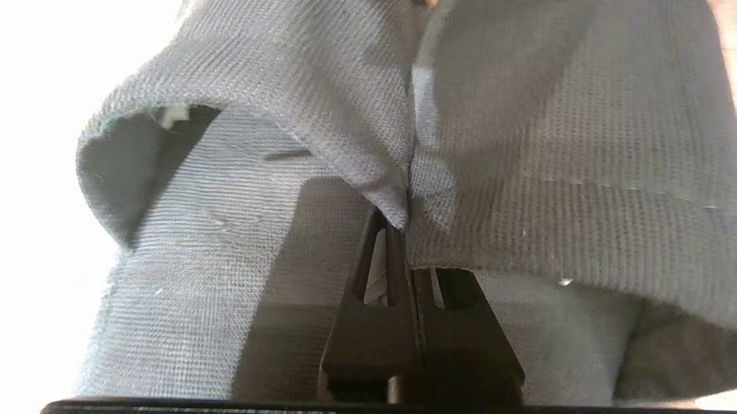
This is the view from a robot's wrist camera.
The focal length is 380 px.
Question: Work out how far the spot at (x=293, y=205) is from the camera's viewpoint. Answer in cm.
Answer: roughly 14.6 cm

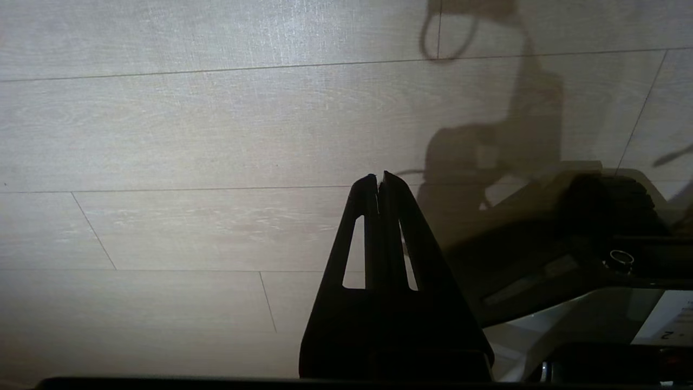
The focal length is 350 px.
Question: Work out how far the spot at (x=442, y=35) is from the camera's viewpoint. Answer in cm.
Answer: roughly 45.6 cm

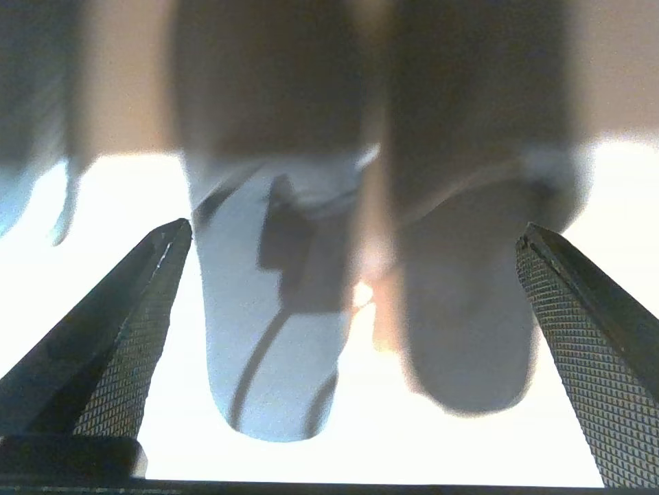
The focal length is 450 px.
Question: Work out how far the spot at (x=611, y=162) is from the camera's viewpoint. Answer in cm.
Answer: roughly 26.8 cm

